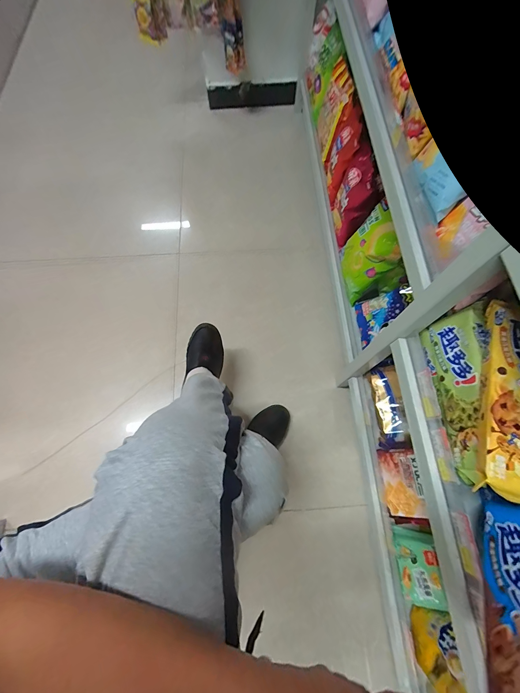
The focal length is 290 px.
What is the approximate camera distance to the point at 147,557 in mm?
238

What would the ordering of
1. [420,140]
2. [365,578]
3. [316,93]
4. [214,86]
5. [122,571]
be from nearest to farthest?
[122,571]
[420,140]
[365,578]
[316,93]
[214,86]

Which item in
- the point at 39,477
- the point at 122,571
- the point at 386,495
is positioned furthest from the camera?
the point at 39,477

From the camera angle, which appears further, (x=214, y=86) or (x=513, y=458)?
(x=214, y=86)

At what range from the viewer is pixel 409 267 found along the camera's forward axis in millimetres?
443

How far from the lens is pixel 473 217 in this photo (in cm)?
34.2

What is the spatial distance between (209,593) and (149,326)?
858 mm

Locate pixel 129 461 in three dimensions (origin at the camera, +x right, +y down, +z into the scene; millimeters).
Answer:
(-118, 104, 266)

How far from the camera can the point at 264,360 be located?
937mm

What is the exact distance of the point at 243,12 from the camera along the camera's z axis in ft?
3.142

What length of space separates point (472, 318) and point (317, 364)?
55.5 cm

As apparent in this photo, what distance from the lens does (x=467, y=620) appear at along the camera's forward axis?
0.364 metres

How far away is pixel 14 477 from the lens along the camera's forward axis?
0.878 meters

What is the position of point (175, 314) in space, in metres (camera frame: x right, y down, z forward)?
(-0.280, -0.105, 0.977)

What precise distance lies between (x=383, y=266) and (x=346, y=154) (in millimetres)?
346

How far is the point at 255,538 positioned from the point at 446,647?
1.332 feet

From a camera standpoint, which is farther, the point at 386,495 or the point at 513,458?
the point at 386,495

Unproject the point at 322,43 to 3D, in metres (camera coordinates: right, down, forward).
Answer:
(0.200, -0.974, 0.943)

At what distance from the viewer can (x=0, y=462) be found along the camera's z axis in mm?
884

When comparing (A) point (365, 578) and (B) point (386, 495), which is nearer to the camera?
(B) point (386, 495)

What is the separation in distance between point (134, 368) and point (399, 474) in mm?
835

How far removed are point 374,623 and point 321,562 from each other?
0.152 m

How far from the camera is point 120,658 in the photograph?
206 millimetres
